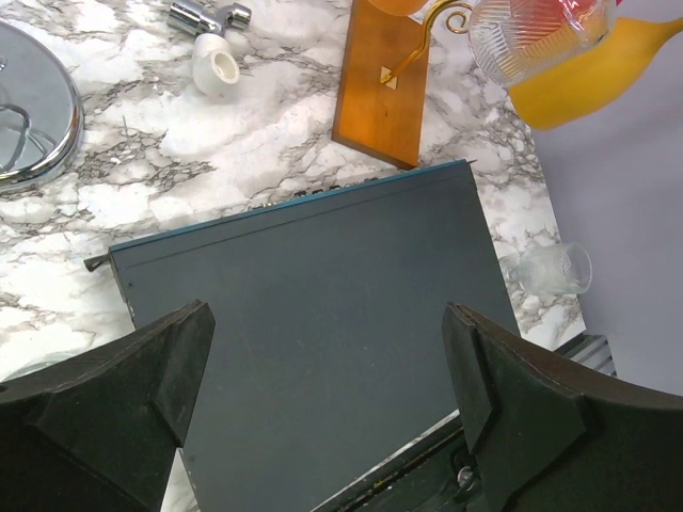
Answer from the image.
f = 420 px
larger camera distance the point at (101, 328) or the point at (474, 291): the point at (474, 291)
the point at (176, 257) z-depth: 36.2 cm
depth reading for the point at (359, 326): 44.7 cm
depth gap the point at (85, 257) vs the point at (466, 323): 24.1 cm
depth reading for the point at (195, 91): 43.2 cm
